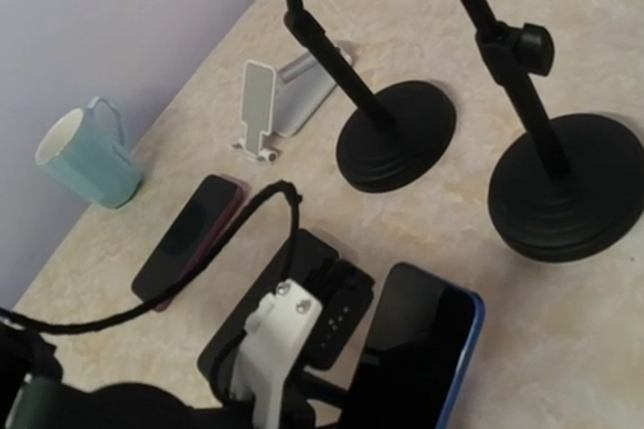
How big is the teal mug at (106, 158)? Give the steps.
Physical size ≈ 12.6 cm
Edge pixels: (57, 121), (139, 184)
Apparent size = √((139 - 57)² + (184 - 121)²) = 103 px
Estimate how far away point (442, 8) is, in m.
0.65
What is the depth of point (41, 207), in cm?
81.3
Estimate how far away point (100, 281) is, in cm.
68.1
